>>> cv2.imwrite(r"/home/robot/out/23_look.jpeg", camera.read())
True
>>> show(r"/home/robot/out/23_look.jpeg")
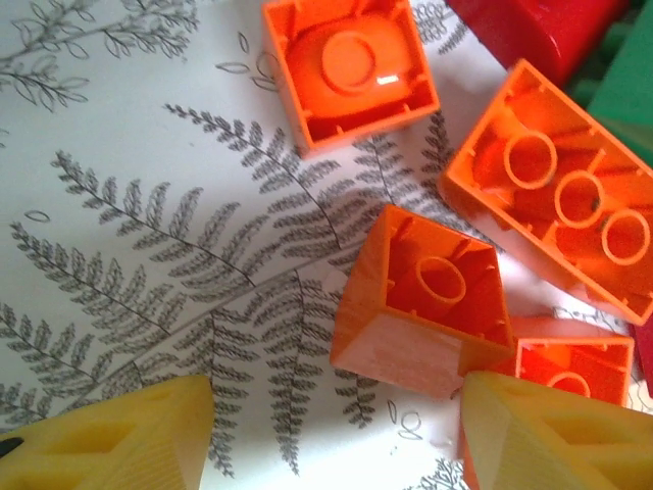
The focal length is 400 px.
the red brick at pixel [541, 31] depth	9.2 cm
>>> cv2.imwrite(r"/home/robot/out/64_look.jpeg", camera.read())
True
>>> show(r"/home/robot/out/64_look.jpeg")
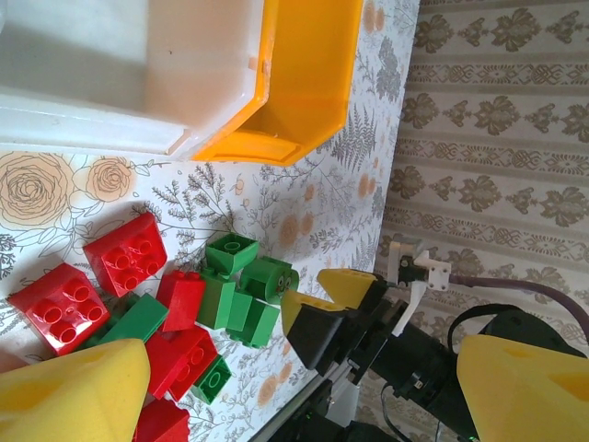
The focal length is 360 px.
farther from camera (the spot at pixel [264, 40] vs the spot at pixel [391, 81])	the spot at pixel [391, 81]
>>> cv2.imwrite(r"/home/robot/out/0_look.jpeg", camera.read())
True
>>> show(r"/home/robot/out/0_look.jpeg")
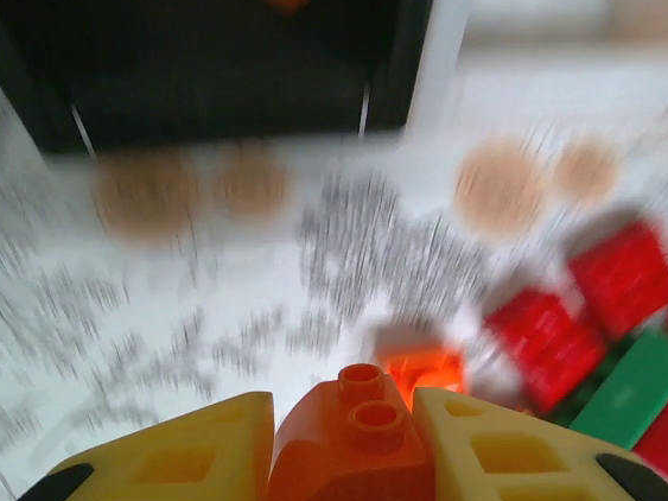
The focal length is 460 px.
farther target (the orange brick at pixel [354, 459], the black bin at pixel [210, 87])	the black bin
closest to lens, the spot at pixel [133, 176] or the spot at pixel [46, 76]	the spot at pixel [46, 76]
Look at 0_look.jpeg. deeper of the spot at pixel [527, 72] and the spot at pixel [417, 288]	the spot at pixel [417, 288]
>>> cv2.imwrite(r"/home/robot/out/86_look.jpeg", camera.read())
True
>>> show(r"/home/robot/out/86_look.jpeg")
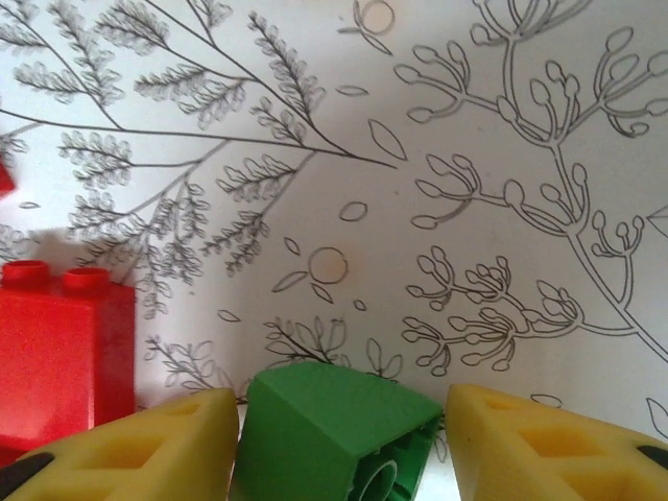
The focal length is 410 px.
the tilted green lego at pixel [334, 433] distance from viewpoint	7.5 cm
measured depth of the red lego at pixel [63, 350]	8.9 cm
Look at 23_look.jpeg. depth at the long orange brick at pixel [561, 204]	10.0 cm
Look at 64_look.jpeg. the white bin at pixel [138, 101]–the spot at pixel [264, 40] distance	8.8 cm
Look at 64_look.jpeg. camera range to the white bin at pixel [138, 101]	21.6 cm
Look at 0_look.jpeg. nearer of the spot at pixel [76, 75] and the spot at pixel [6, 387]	the spot at pixel [76, 75]
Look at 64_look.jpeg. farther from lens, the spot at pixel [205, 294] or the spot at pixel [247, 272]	the spot at pixel [247, 272]
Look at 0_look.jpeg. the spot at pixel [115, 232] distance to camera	17.9 cm
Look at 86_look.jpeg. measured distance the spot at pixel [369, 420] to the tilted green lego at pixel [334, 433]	0.9 cm
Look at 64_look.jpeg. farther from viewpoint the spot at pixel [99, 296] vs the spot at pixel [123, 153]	the spot at pixel [99, 296]
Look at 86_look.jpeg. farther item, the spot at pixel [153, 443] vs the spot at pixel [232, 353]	the spot at pixel [232, 353]
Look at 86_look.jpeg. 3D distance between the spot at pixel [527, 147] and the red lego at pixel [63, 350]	11.0 cm
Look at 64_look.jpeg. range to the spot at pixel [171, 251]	26.5 cm
